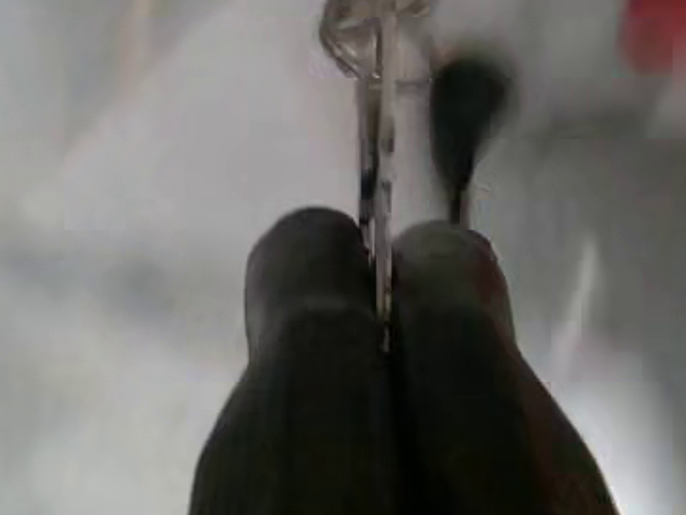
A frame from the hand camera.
Prompt: Pixel x=430, y=392 nearer to the lens than pixel x=453, y=52?
Response: Yes

Prompt: Check whether pixel x=552, y=439 lies at a greater depth than pixel x=124, y=388.
Response: No

Prompt: Please compute the straight-line distance between pixel x=449, y=101 and pixel x=124, y=388. [m] No need to be exact. Number only.
Response: 0.36

Prompt: Estimate the distance that separates pixel x=130, y=69 and pixel x=453, y=52. [m] No need to be exact. Number only.
Response: 0.26

